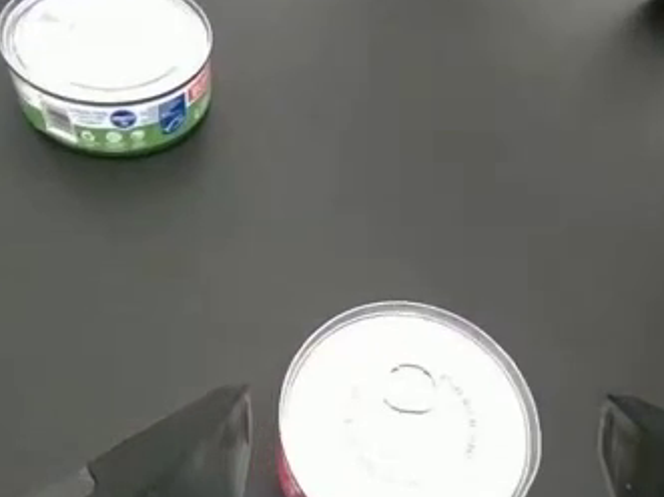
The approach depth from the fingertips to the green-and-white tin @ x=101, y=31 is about 20.2 cm.
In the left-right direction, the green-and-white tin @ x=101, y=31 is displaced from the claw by 12.5 cm to the left.
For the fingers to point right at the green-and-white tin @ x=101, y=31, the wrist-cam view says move up.
